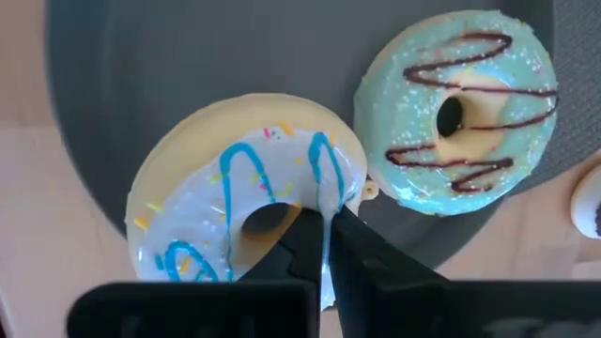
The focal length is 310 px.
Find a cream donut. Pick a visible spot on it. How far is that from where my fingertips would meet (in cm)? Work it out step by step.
Where the fingertips would meet: at (329, 221), depth: about 10.9 cm
Cream donut: at (264, 149), depth: about 8.8 cm
Forward = object depth - fingertip depth = 8.8 - 10.9 = -2.1 cm
Right of the fingertips: about -2.1 cm
Down from the fingertips: about -2.4 cm
Total distance = sqrt(forward^2 + right^2 + down^2) = sqrt((-2.1)^2 + (-2.1)^2 + (-2.4)^2) = 3.8 cm
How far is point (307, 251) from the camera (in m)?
0.07
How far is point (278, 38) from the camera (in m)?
0.12
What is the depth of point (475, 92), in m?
0.11
